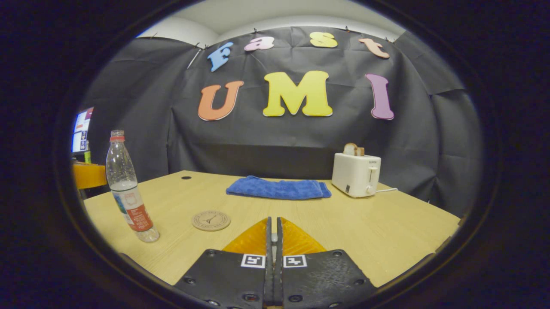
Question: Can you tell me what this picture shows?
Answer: It shows a robot-style gripper facing a table that holds a bottle, a round flat disc, a blue cloth and a white toaster, with large coloured letters on a dark sheet behind.

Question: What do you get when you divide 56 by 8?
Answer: Dividing 56 by 8 gives 7.

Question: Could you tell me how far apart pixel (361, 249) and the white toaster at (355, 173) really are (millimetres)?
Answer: About 328 millimeters apart.

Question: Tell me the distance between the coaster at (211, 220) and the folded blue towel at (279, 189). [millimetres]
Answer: Looks like 295 millimeters.

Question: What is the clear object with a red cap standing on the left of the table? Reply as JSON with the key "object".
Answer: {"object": "plastic bottle"}

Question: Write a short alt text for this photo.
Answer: A fisheye view of a gripper over a wooden table, with colourful letters on a dark backdrop behind it.

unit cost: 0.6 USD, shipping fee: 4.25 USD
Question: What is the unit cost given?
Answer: 0.6 USD

